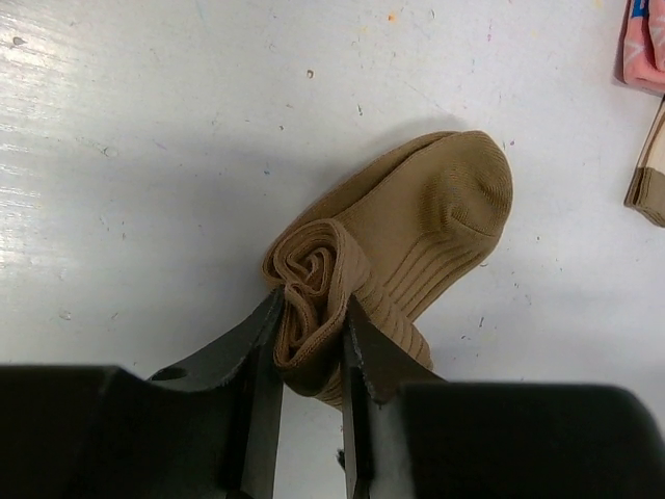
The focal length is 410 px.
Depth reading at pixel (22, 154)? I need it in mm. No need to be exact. 115
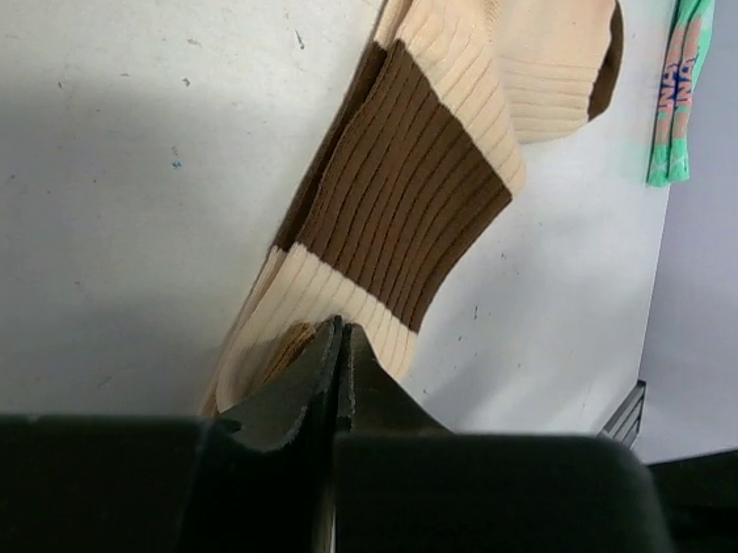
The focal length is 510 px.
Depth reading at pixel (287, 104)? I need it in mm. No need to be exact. 129
